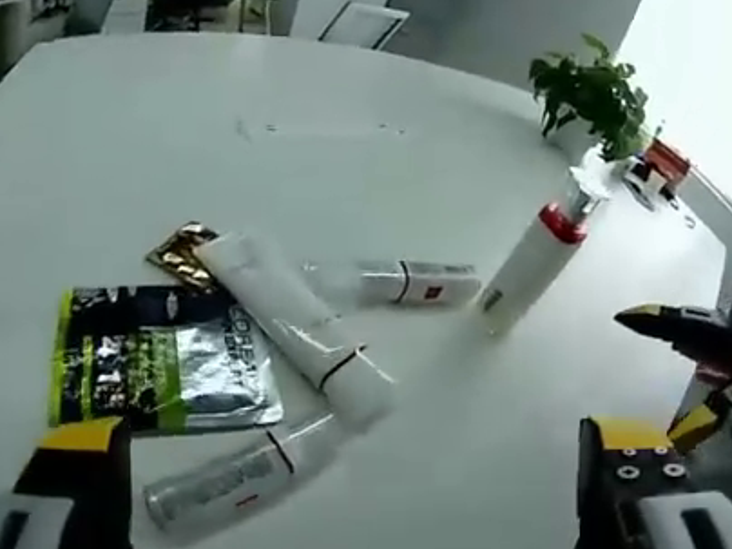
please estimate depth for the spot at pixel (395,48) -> Roughly 327.3 cm
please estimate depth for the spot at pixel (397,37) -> Roughly 320.3 cm
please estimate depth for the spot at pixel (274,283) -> Roughly 28.4 cm
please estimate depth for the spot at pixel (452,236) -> Roughly 44.1 cm
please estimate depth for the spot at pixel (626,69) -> Roughly 80.9 cm
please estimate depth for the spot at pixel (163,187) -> Roughly 34.8 cm
